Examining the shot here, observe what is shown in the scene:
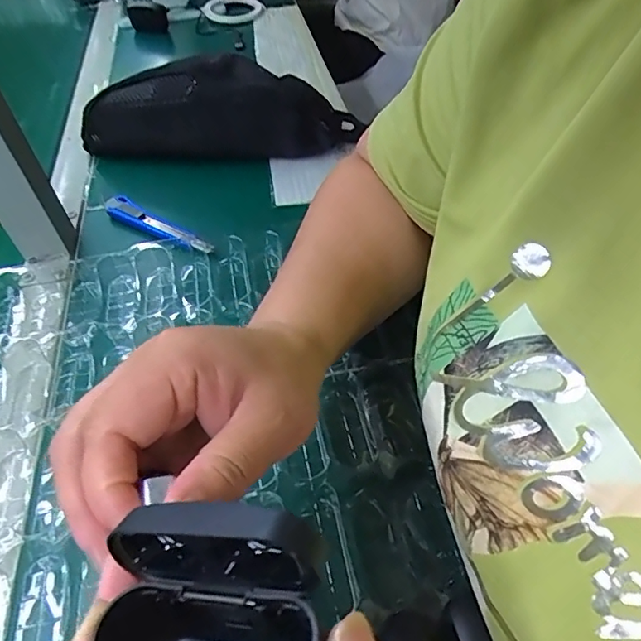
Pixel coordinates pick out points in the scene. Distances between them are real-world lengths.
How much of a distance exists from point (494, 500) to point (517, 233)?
11.5cm

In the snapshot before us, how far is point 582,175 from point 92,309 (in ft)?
1.225

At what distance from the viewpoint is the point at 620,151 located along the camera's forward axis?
189mm

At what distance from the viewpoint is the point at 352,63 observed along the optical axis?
123.2 centimetres

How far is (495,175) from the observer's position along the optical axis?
248mm

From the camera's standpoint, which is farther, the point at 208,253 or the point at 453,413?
the point at 208,253

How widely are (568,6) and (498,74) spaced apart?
3.4 centimetres

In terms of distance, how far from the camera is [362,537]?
1.020 ft

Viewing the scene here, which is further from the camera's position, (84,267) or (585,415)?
(84,267)

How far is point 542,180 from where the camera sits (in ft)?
0.674

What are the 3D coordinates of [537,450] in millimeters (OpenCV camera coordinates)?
(90, 54, 216)

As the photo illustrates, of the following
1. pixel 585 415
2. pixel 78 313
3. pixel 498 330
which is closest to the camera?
pixel 585 415

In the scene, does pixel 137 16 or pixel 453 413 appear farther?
pixel 137 16

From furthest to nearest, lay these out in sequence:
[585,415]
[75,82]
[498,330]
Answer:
[75,82], [498,330], [585,415]

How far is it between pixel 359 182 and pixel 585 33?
0.174m

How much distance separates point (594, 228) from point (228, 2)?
2.715 feet

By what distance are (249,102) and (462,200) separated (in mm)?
355

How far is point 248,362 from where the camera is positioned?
0.711 ft

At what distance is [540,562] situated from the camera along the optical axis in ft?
0.688

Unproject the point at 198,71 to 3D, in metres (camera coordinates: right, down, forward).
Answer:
(-0.128, -0.260, 0.542)

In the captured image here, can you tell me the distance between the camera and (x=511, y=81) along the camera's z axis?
0.222 meters

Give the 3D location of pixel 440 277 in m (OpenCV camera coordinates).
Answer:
(0.068, -0.024, 0.293)

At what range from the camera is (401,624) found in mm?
254
